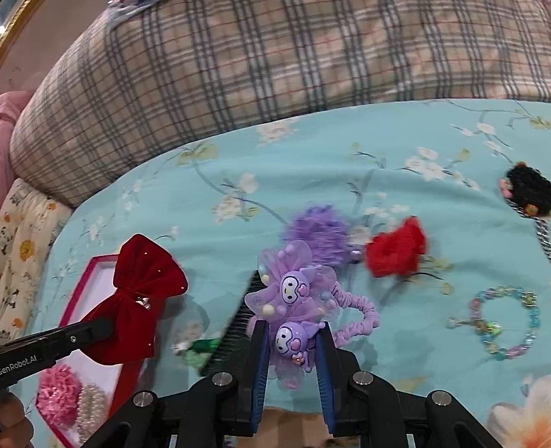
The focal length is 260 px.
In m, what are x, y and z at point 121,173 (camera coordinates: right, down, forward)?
(-0.346, -0.124, 0.521)

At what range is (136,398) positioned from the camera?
6.0 centimetres

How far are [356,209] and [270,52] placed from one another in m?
0.298

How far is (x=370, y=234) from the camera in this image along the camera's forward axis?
0.239 metres

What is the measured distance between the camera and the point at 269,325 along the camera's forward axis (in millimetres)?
112

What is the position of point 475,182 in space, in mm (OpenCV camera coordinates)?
(205, -52, 216)

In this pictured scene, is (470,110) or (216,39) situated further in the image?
(216,39)

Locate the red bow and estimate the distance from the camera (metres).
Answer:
[148,292], 0.218 metres

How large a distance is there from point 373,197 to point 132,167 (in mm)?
490

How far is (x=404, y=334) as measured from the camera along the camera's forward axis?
0.539 ft

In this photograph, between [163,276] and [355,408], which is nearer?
[355,408]

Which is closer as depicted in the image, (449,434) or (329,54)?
(449,434)

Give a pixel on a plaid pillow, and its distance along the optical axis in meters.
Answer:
[284, 53], 0.365 meters

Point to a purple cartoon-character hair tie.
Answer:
(291,292)

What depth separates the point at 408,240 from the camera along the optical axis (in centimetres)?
18.2

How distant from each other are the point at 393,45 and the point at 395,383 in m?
0.461

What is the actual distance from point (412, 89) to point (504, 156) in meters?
0.205

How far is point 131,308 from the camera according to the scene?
0.642ft

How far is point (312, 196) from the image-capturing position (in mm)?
299

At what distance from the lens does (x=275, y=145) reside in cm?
37.5
